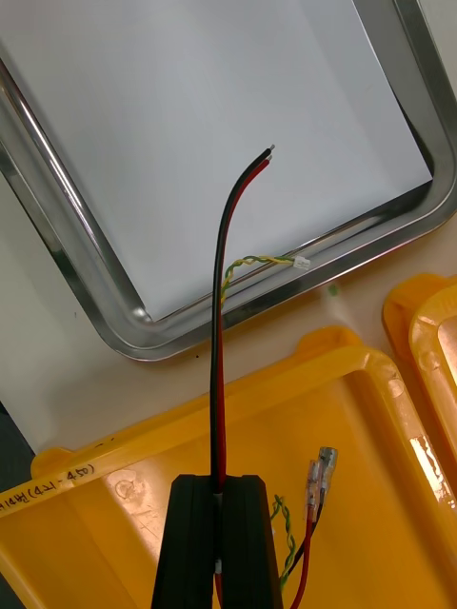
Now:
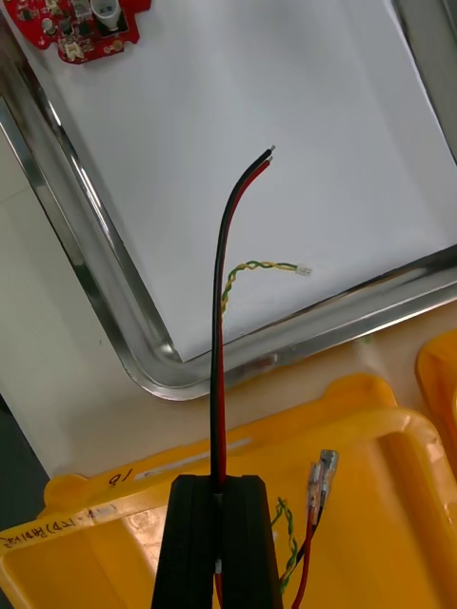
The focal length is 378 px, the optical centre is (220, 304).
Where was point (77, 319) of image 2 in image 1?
[51, 292]
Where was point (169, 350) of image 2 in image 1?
[141, 314]
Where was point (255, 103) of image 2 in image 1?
[207, 65]
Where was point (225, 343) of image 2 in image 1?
[195, 305]
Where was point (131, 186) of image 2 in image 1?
[94, 155]
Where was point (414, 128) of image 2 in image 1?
[361, 80]
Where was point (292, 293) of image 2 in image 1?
[257, 251]
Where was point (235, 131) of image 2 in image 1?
[190, 95]
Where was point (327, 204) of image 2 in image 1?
[283, 160]
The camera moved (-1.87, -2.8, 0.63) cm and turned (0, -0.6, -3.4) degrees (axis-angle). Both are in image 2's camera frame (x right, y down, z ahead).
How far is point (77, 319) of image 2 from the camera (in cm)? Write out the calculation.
Match in image 1: (51, 292)
Lens distortion: small
Corrected for the turn = (51, 292) rotated by (0, 0.6, 3.4) degrees = (57, 282)
Shift in y = 282 - 319 = -37 px
Pixels from centre = 282 - 304 = -22 px
Depth = (focal length * move down - pixels from centre * move ahead) / shift = (378 * (-2.8) - (-22) * 0.63) / (-37) = (-1058.4 - (-13.86)) / (-37) = -1044.54 / (-37) = 28.2 cm
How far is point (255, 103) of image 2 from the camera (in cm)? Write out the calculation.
Match in image 1: (207, 65)
Lens distortion: small
Corrected for the turn = (207, 65) rotated by (0, 0.6, 3.4) degrees = (225, 65)
Shift in y = 65 - 103 = -38 px
Pixels from centre = 65 - 304 = -239 px
Depth = (focal length * move down - pixels from centre * move ahead) / shift = (378 * (-2.8) - (-239) * 0.63) / (-38) = (-1058.4 - (-150.57)) / (-38) = -907.83 / (-38) = 23.9 cm
